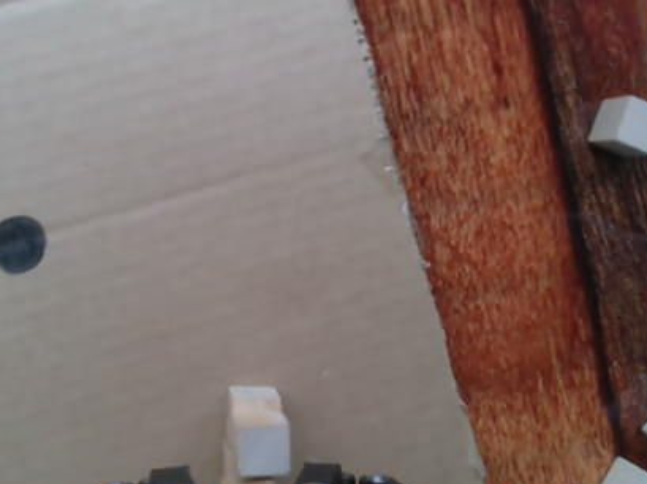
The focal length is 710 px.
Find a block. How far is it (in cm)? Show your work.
Location: (630, 124)
Edge pixels: (619, 154), (639, 99)
Apparent size = sqrt((639 - 619)^2 + (154 - 99)^2) = 59 px
Real size: about 2.3 cm
Depth = focal length * real size / apparent size = 710 * 2.3 / 59 = 27.7 cm
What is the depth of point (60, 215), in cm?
28.1
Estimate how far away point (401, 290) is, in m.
0.306
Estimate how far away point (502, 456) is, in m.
0.323
